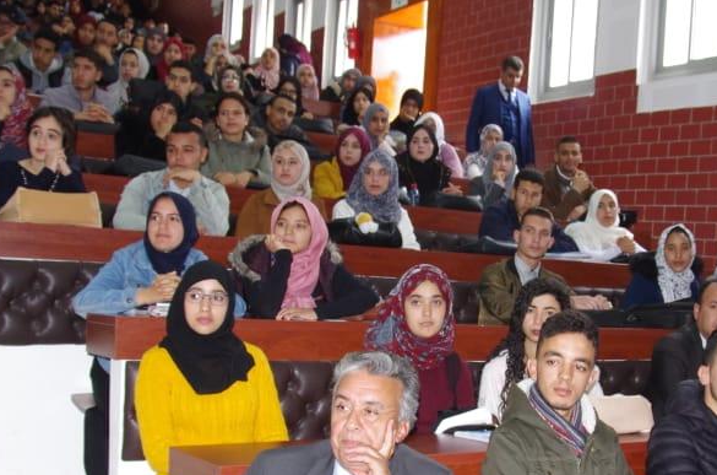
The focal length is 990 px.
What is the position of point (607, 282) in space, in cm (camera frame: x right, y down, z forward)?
(147, 26, 572)

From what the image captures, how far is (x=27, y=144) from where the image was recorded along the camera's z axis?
16.3 feet

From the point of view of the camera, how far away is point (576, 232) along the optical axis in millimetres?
6274

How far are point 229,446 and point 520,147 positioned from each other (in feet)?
18.0

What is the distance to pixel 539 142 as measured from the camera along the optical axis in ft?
25.3

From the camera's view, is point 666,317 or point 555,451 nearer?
point 555,451

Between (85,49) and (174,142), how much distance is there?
10.1ft

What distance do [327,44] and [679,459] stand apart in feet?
32.3

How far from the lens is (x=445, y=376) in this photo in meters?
3.32

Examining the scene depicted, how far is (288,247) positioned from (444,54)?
18.0 ft

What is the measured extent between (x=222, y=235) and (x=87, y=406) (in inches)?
68.6

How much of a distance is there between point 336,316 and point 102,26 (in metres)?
5.13

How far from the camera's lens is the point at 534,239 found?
4.39 metres

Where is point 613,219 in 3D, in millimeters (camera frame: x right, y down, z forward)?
(1628, -123, 6211)

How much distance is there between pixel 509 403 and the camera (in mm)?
2246

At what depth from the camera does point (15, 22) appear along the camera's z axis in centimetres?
861

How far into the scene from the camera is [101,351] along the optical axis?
3.01 m

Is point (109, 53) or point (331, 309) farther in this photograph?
point (109, 53)

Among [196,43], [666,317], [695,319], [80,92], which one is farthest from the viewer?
[196,43]

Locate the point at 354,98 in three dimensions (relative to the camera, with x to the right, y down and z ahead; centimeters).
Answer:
(-1, -114, 841)

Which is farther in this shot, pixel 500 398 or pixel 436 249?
pixel 436 249

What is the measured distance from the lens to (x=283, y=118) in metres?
7.33

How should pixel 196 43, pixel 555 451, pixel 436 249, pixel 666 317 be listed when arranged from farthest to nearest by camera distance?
pixel 196 43
pixel 436 249
pixel 666 317
pixel 555 451
